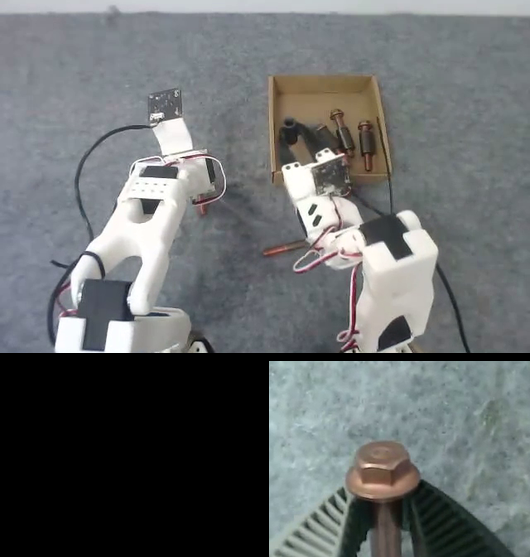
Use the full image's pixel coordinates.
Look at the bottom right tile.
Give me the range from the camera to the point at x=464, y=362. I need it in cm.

14.6

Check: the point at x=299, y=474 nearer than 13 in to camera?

yes

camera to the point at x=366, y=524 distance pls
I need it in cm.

11.4

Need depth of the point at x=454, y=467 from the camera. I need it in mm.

150

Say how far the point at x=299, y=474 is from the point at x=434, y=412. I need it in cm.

5.5

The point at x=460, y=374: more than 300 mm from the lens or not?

no

